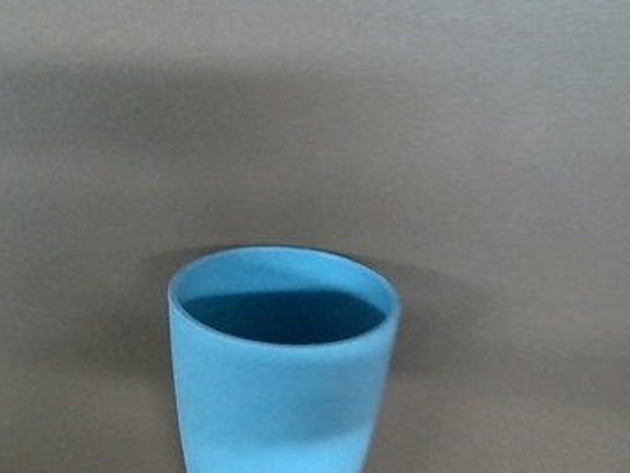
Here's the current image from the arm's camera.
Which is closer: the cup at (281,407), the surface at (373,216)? the cup at (281,407)
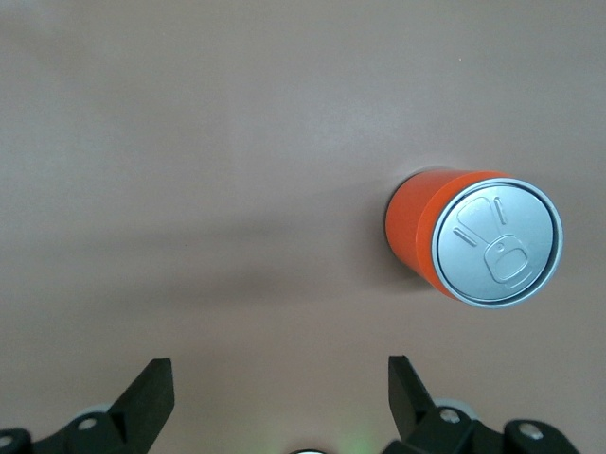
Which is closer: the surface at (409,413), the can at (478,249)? the surface at (409,413)
